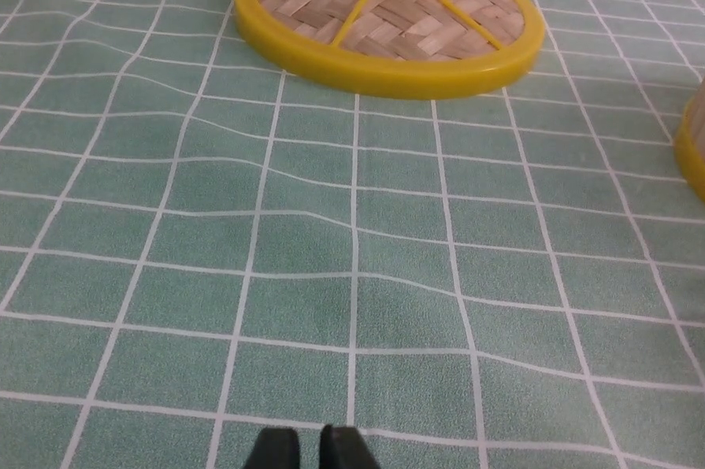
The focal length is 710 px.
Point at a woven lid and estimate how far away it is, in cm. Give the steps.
Location: (417, 30)
Edges: (293, 30), (522, 30)
Span in the image = 522 − 293 = 229 px
Physical span ≈ 15.9 cm
Depth = focal length × physical span / span in the image = 710 × 15.9 / 229 = 49.3 cm
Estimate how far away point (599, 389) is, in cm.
28.9
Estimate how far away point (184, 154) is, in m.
0.382
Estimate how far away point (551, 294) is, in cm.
32.7
